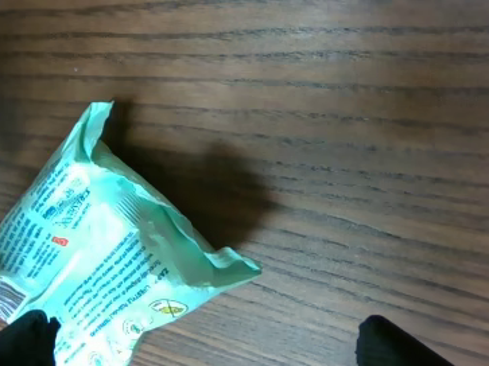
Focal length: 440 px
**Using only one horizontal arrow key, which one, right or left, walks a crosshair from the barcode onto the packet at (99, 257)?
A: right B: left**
A

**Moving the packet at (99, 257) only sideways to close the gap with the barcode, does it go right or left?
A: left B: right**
A

